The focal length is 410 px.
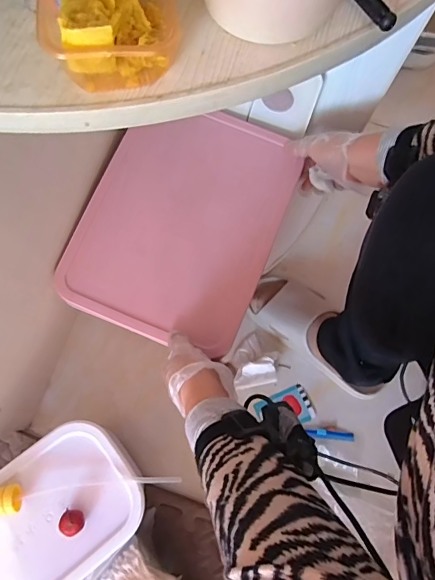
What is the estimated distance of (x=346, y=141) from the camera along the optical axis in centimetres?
53.4

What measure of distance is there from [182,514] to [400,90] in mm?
932

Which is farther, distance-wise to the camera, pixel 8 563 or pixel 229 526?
pixel 8 563

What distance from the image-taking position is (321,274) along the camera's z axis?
0.756 metres

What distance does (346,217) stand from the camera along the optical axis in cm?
80.0

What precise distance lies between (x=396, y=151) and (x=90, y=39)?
1.289 ft

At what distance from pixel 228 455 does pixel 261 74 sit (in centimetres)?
28.2

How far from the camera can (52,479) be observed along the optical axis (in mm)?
520

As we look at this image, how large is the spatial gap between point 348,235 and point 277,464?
54.7 centimetres

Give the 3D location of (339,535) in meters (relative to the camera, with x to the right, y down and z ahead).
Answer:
(0.080, 0.163, 0.281)

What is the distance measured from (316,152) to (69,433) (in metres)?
0.507

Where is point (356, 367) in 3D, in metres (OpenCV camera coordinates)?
(0.186, 0.104, 0.572)

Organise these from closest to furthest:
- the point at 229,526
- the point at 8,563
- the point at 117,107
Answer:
1. the point at 117,107
2. the point at 229,526
3. the point at 8,563

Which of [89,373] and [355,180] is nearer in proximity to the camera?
[355,180]

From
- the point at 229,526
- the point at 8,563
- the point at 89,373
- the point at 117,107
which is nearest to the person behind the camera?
the point at 117,107

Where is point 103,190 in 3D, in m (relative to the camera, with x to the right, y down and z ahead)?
(-0.171, -0.149, 0.606)

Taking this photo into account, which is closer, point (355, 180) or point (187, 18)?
point (187, 18)

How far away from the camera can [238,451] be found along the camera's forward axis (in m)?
0.344

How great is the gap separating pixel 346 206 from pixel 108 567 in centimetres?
70.1

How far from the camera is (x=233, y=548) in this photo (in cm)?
27.8

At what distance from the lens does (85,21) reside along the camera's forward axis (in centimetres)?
19.7

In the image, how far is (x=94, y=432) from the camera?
1.786 ft

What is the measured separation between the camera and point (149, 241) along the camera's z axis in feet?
2.007
